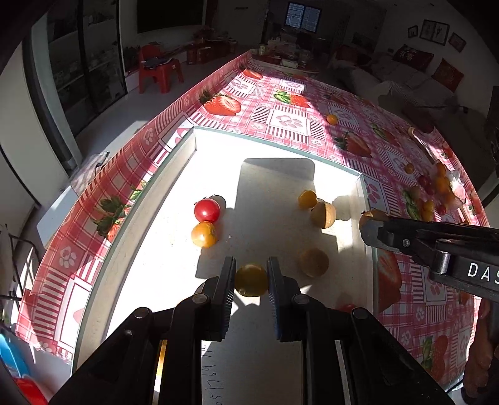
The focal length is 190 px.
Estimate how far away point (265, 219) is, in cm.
18.2
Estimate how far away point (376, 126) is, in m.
0.383
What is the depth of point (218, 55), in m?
2.479
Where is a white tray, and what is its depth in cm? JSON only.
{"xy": [260, 178], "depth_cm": 21.1}
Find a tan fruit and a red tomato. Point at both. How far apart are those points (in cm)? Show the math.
Tan fruit: at (323, 214), depth ≈ 17.2 cm
Red tomato: at (206, 210), depth ≈ 15.7 cm
Gap across the image ≈ 10.4 cm
Depth gap = 17.2 - 15.7 = 1.5 cm
Total distance = √(gap across the image² + depth gap²) = √(10.4² + 1.5²) = 10.5 cm
